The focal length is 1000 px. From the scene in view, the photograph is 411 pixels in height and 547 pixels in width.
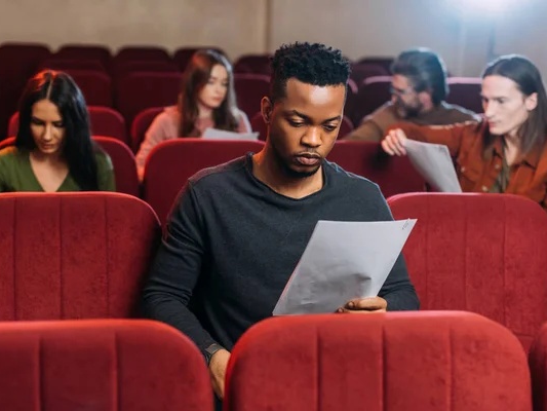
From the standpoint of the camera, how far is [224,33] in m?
9.88

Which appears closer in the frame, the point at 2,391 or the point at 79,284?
the point at 2,391

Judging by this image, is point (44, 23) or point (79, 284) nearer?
point (79, 284)

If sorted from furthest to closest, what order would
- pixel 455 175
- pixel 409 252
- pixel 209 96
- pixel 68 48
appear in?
pixel 68 48 → pixel 209 96 → pixel 455 175 → pixel 409 252

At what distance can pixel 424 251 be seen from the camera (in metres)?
2.43

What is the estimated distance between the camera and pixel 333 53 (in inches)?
75.6

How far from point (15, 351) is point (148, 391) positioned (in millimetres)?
195

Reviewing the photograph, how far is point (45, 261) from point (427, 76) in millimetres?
2379

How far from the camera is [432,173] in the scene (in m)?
3.03

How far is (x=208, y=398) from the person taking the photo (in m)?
1.47

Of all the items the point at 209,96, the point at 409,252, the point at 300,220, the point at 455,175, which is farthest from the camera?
the point at 209,96

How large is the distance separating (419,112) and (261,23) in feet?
19.1

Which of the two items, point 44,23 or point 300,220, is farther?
point 44,23

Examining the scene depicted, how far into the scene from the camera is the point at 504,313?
2.50 metres

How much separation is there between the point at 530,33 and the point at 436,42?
2255 millimetres

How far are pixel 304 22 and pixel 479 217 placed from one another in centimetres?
733

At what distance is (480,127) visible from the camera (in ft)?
10.7

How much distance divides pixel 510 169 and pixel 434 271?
813 mm

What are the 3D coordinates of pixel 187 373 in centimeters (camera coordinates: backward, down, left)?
(-145, 24, 12)

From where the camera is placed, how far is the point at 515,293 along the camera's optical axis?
8.19 feet

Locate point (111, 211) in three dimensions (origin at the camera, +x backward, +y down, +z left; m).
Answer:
(-2.24, 0.01, 0.36)

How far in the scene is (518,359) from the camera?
5.04 ft

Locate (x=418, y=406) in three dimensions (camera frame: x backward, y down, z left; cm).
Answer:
(-151, 30, -22)
